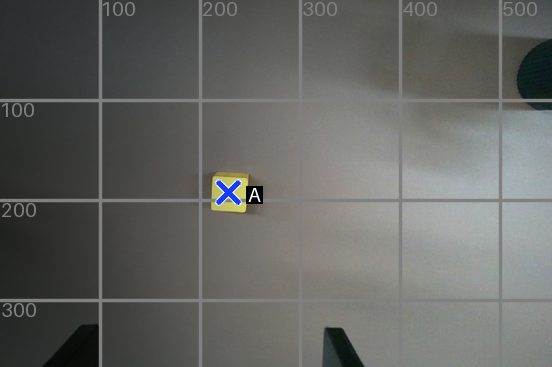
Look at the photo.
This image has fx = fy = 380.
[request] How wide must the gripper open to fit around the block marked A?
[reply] 4.9 centimeters
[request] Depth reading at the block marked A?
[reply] 53.2 centimeters
